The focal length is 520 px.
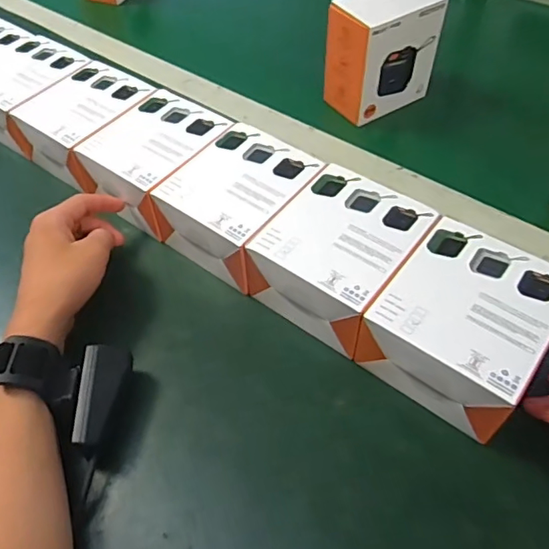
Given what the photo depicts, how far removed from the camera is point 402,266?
35.6cm

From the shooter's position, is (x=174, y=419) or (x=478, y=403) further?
(x=174, y=419)

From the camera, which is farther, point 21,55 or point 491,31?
point 491,31

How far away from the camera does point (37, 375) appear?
31.3cm

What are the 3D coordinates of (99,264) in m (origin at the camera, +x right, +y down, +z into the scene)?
(-0.132, -0.007, 0.381)

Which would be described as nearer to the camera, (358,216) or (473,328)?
(473,328)

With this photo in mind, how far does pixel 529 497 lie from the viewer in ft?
1.061

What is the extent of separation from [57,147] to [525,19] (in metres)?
0.654

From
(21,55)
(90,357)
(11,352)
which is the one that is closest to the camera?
(11,352)

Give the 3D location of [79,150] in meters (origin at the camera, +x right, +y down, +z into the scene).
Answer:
(-0.174, -0.110, 0.443)

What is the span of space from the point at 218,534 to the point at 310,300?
0.523 ft

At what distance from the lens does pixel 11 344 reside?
32.0 centimetres

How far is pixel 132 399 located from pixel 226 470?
0.083 meters

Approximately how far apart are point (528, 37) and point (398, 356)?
0.617 m

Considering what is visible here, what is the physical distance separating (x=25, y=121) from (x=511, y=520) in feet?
1.636

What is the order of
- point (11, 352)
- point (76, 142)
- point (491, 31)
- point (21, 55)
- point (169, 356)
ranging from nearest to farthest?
point (11, 352), point (169, 356), point (76, 142), point (21, 55), point (491, 31)

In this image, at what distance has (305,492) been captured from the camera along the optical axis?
1.080 feet

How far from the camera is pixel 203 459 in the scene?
0.343 metres

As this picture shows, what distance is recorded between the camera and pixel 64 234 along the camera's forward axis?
375mm

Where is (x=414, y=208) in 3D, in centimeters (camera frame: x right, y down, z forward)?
(10.3, -5.0, 38.9)

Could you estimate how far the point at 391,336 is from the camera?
0.332 metres

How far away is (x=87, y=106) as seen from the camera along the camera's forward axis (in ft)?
1.573

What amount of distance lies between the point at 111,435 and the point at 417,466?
0.201 metres
